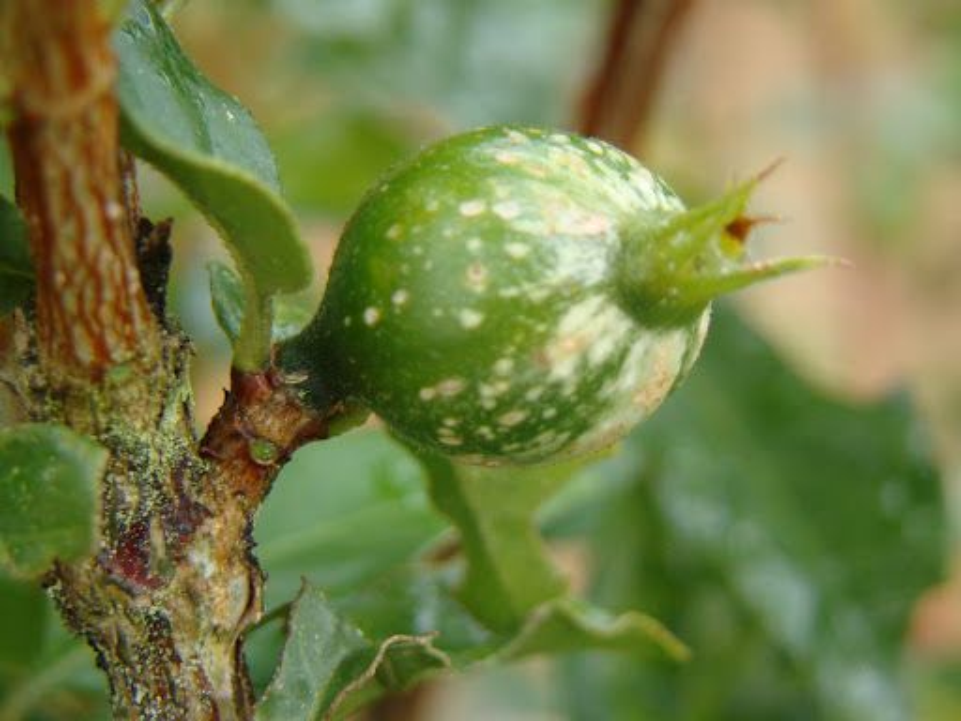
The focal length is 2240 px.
| the green fruit near x=520, y=297 physical width | 1.8 cm |
| the green fruit near x=520, y=297 actual length | 2.9 cm |
| distance camera to the green fruit near x=520, y=297 | 12.0 cm |
